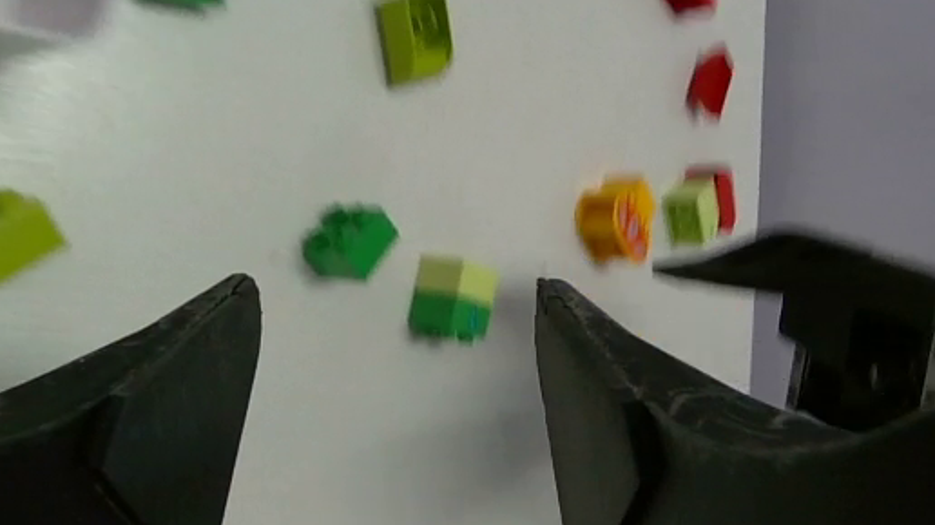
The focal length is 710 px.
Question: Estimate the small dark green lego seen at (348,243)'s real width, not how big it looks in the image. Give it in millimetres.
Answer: Approximately 35 mm.

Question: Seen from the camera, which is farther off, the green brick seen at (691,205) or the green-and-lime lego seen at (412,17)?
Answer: The green brick.

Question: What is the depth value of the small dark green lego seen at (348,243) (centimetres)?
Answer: Approximately 32.2 cm.

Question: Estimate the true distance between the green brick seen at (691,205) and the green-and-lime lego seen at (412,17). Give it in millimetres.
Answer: Approximately 348 mm.

